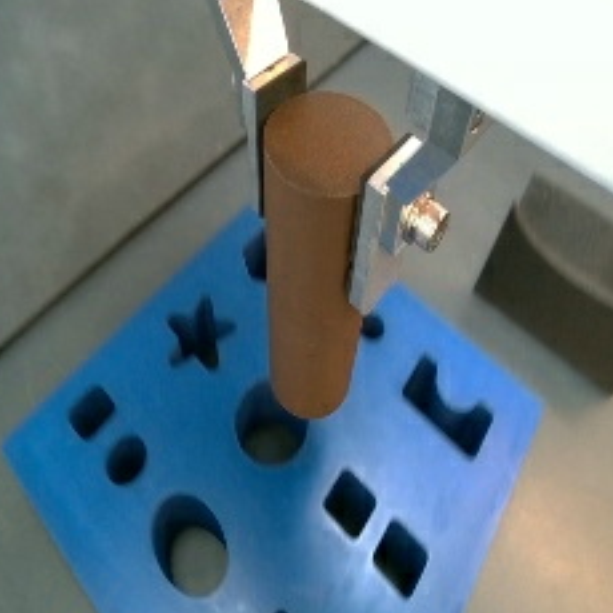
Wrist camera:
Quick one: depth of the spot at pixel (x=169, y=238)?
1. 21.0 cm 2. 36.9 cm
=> 2.
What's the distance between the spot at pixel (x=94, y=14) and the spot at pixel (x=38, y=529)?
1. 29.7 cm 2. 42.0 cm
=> 1.
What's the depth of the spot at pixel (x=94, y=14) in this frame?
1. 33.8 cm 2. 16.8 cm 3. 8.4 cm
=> 1.
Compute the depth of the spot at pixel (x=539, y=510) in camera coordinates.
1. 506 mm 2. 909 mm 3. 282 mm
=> 3.
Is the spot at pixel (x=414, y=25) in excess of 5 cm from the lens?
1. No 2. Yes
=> 2.
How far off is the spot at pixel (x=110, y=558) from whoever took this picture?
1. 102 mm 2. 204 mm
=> 2.
